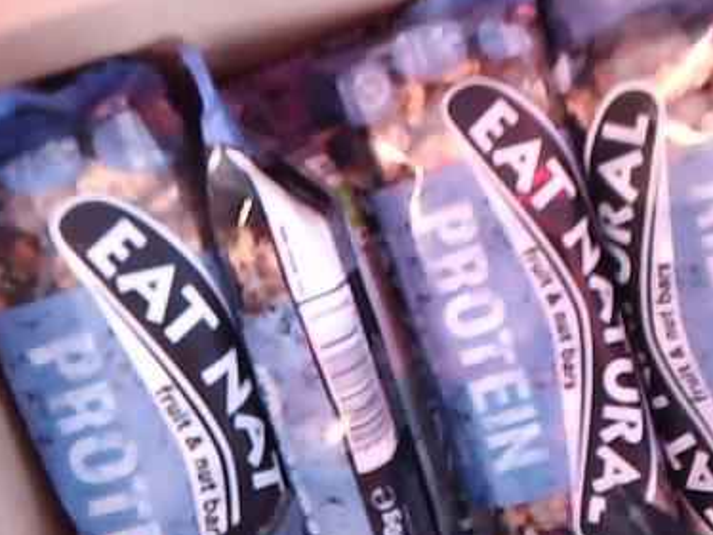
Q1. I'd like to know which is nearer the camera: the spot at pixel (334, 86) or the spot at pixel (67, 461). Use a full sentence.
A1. Looking at the spot at pixel (334, 86) and the spot at pixel (67, 461), the camera sits closer to the spot at pixel (67, 461).

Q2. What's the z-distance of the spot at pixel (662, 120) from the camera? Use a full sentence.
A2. Seen from the camera, the spot at pixel (662, 120) lies at a depth of 14.7 centimeters.

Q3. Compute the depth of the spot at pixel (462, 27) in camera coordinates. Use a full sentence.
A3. From the lens, the spot at pixel (462, 27) is about 15.4 centimeters away.

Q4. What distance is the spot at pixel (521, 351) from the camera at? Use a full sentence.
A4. The z-distance from the camera to the spot at pixel (521, 351) is 15.5 centimeters.

